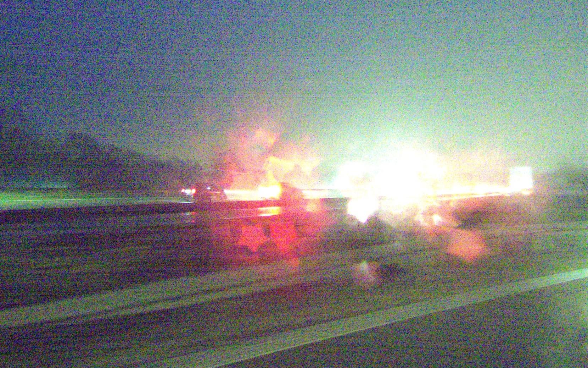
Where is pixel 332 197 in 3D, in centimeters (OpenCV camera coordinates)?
(215, 75, 1973)

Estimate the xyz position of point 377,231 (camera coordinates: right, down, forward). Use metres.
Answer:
(2.66, 1.47, 11.26)

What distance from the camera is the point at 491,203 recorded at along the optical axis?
27.8 meters

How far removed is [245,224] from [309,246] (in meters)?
3.65

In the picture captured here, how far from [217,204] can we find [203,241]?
4.18m

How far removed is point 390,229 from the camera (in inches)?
464

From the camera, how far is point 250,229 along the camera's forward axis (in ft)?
35.7

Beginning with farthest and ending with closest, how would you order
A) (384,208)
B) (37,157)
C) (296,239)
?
(37,157) > (384,208) > (296,239)

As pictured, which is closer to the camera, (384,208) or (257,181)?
(384,208)

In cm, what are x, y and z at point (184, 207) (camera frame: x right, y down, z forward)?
(-377, 79, 1189)

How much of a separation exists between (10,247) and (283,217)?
8.60m

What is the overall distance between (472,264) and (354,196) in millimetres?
16019

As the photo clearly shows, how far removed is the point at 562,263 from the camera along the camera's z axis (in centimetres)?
669

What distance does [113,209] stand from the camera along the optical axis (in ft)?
31.1

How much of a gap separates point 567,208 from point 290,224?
22441 millimetres

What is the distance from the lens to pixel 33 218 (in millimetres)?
7907

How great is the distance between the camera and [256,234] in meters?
9.90

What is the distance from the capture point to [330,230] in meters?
11.4

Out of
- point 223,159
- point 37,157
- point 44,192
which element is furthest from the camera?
point 37,157

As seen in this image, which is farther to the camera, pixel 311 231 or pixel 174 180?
pixel 174 180

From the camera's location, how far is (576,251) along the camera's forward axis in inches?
310

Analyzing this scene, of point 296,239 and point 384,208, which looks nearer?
point 296,239

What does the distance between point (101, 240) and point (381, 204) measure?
786 inches
